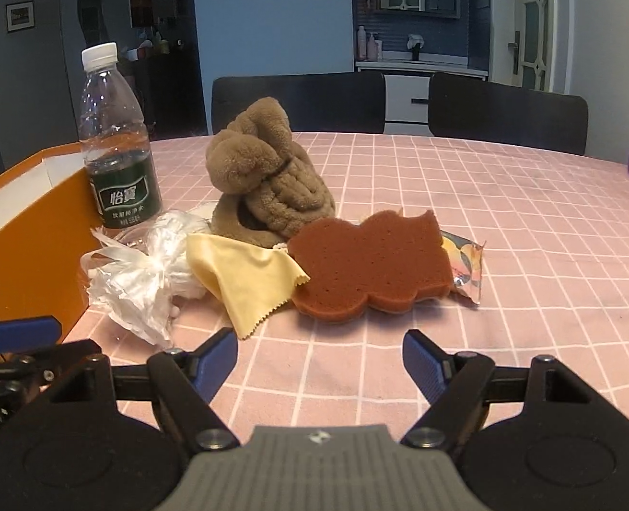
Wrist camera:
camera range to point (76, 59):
202.0 centimeters
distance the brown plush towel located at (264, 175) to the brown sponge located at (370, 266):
10.7 centimeters
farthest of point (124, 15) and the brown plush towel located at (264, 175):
point (124, 15)
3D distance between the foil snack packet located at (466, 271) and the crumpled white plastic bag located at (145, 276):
25.5 centimeters
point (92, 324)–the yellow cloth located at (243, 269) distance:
15.7 centimeters
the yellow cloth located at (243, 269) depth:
27.0 centimeters
